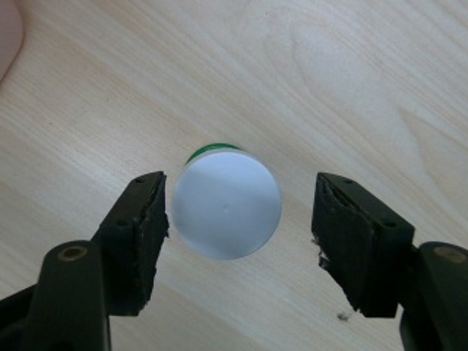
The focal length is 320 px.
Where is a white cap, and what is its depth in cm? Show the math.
Position in the image: (227, 202)
Edges: (186, 164), (264, 243)
Apparent span = √((264 - 186)² + (243 - 164)²) = 111 px
Real span ≈ 4.0 cm
Distance from the camera = focal length × real span / apparent span = 320 × 4.0 / 111 = 11.5 cm
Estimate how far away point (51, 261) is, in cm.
6.5
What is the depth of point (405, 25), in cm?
15.7
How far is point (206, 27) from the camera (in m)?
0.155
